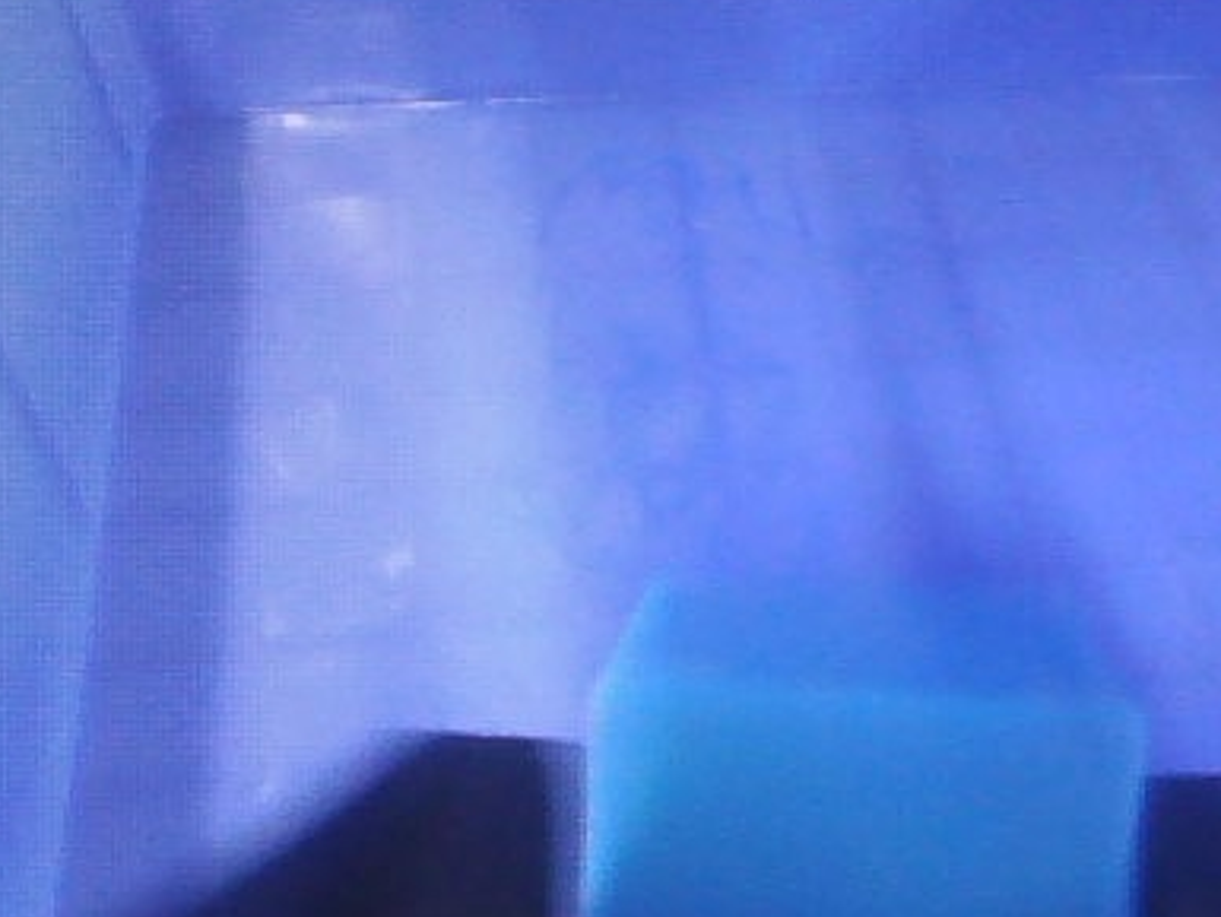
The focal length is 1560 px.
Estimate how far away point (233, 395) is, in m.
0.33
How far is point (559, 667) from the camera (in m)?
0.30
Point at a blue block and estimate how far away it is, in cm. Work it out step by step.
Location: (861, 801)
Edges: (589, 890), (1127, 916)
Size in the image = √((1127 − 589)² + (916 − 890)²) = 539 px
True size ≈ 3.4 cm
Distance = focal length × true size ÷ size in the image = 1560 × 3.4 ÷ 539 = 9.8 cm
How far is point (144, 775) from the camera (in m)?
0.28
